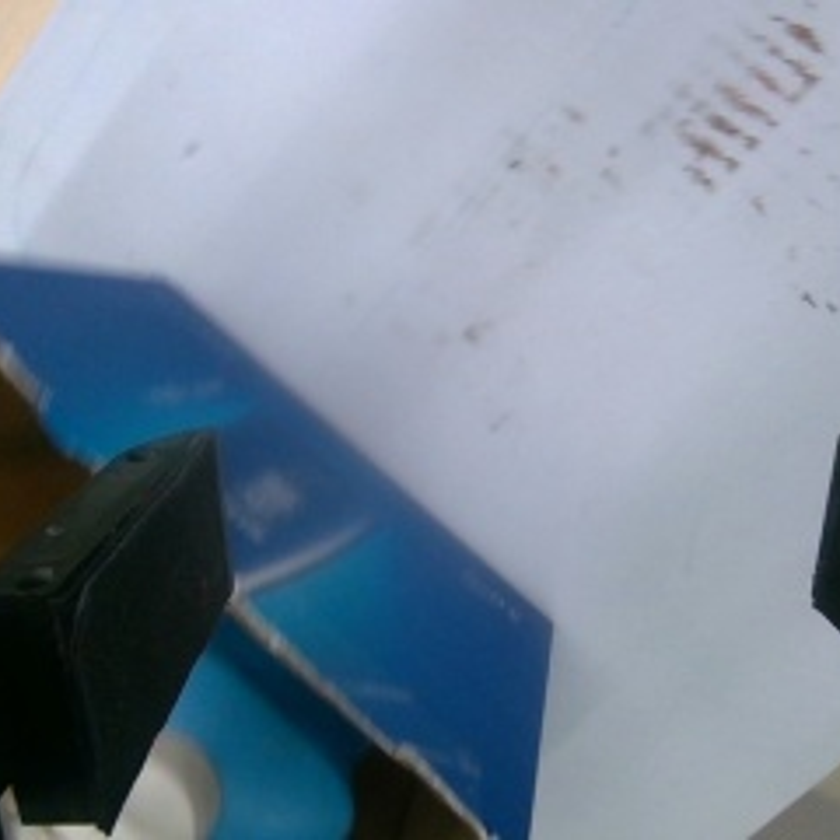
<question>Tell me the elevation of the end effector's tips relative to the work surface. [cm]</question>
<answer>23.1</answer>
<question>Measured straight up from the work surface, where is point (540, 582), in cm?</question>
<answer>0.0</answer>
